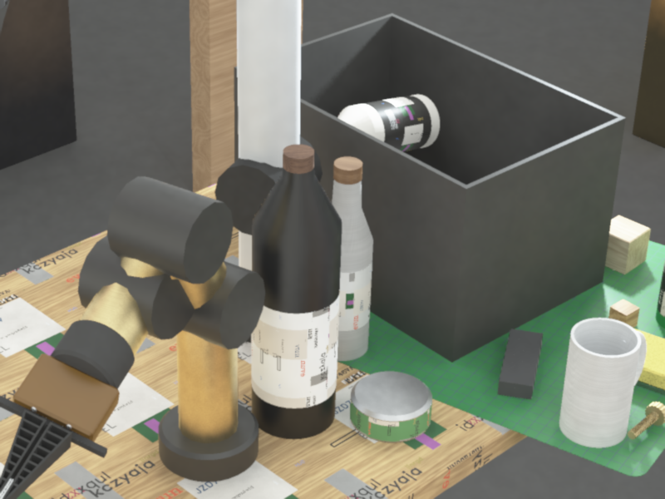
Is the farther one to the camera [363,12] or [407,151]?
[363,12]

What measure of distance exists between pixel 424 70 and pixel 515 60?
9.073 feet

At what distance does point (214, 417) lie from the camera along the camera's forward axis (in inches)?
61.33

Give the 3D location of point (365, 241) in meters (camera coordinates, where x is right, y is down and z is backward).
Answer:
(0.035, -0.008, -1.694)

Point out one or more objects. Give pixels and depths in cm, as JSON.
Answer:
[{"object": "bottle", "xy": [296, 302], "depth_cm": 155.1}]

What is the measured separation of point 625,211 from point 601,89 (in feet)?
2.312

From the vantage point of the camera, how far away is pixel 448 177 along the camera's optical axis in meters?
1.667

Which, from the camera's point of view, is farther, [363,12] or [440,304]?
[363,12]

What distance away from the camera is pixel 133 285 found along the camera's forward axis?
4.674 ft

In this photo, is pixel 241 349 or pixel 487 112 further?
pixel 487 112

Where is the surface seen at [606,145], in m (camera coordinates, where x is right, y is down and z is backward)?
(0.309, -0.117, -1.796)

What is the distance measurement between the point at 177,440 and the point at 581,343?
42.7cm

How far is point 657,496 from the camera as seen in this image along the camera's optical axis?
9.971ft

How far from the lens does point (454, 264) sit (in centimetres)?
170.3

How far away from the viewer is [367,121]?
188.7 centimetres

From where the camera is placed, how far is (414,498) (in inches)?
62.23

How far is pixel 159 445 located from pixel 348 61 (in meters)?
0.629

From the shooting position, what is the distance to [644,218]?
394.8 centimetres
